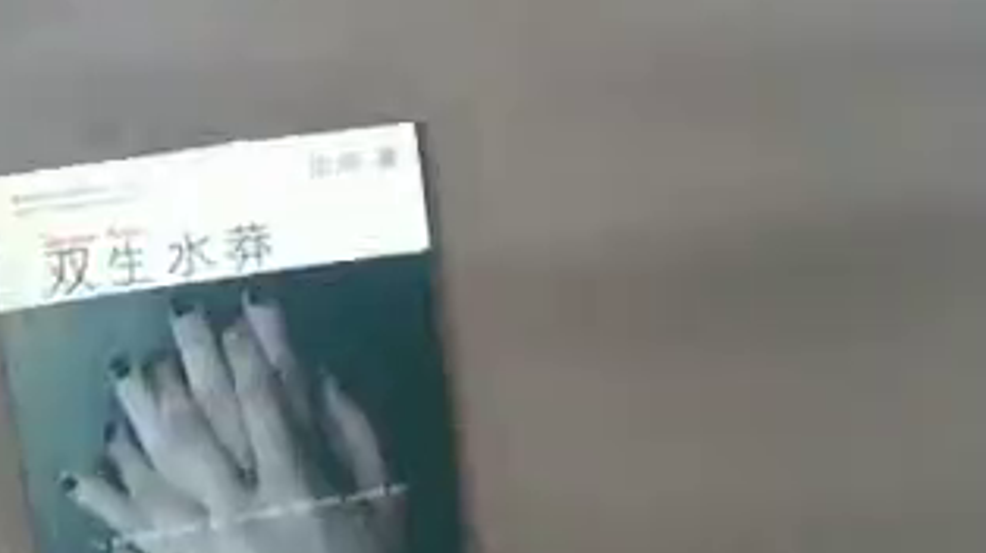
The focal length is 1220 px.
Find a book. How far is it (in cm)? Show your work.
Pixel: (215, 312)
Opposite edges: (21, 449), (447, 387)
Size in the image = √((447 - 21)² + (449 - 387)²) = 430 px
True size ≈ 16.3 cm
Depth = focal length · true size / size in the image = 1220 · 16.3 / 430 = 46.2 cm
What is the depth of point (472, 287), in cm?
49.0
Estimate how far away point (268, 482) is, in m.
0.48
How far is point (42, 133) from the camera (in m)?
0.47
